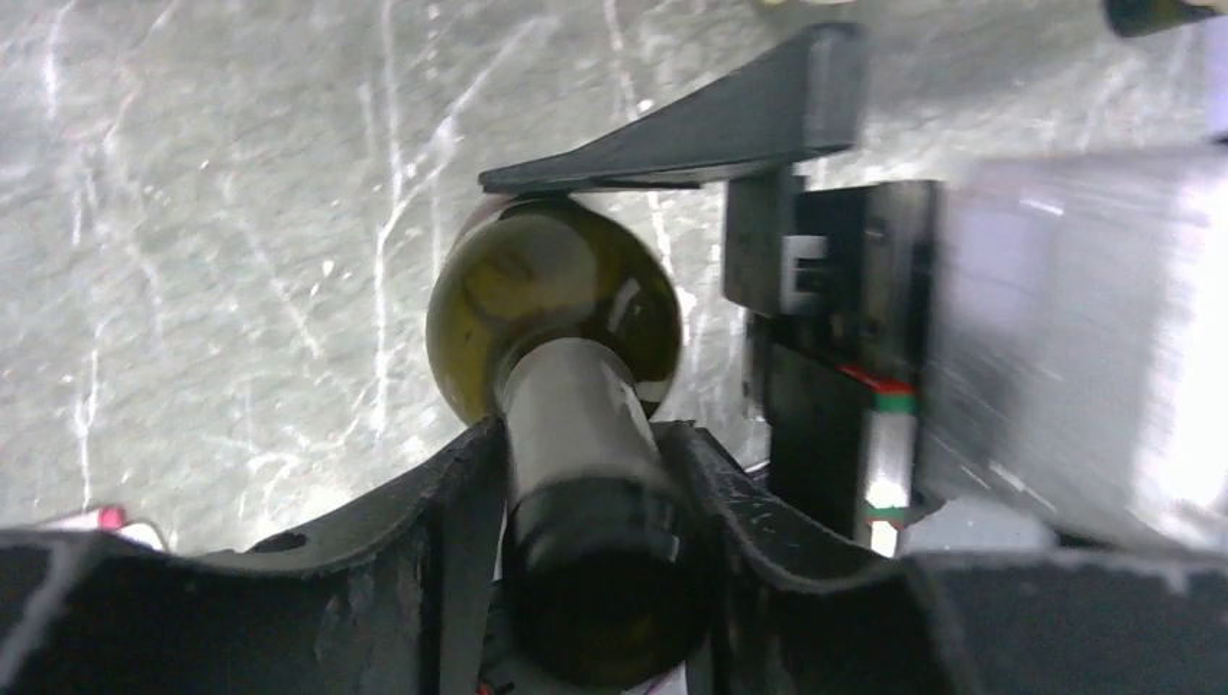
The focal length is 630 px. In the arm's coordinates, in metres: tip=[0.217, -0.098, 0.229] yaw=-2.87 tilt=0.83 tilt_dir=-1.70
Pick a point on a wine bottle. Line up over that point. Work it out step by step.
Wine bottle: pixel (552, 314)
Going straight down, the gripper lands at: (448, 329)
Offset right in the image ≈ -0.003 m
Offset up in the image ≈ 0.025 m
Image right, in the arm's axes = (cos(yaw), sin(yaw)) = (cos(-2.87), sin(-2.87)) = (-0.963, -0.268)
Image up, in the arm's axes = (-sin(yaw), cos(yaw)) = (0.268, -0.963)
Move = offset right × image right + offset up × image up = -0.003 × (-0.963, -0.268) + 0.025 × (0.268, -0.963) = (0.010, -0.023) m
Goal = tip + move = (0.217, -0.098) + (0.010, -0.023) = (0.227, -0.121) m
Distance to move = √(0.010² + (-0.023)²) = 0.025 m
Already lined up (within 0.02 m)? 0.025 ≥ 0.02, so no
